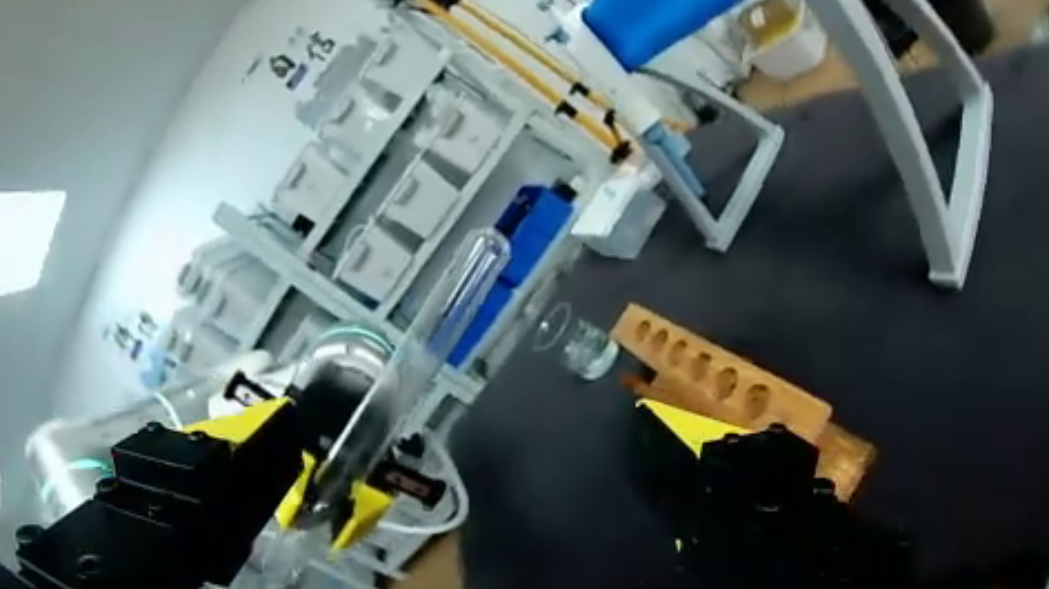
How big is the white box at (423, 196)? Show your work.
Physical size ≈ 23.9 cm
Endpoints: (405, 225), (438, 175)
Apparent size = √((438 − 405)² + (225 − 175)²) = 60 px
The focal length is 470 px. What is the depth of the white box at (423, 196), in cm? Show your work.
Distance from the camera = focal length × physical size ÷ apparent size = 470 × 23.9 ÷ 60 = 187.2 cm
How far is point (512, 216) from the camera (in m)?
2.336
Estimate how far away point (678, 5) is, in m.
0.258
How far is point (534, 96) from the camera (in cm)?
188.3
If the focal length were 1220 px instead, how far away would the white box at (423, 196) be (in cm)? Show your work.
Distance from the camera = focal length × physical size ÷ apparent size = 1220 × 23.9 ÷ 60 = 486.0 cm
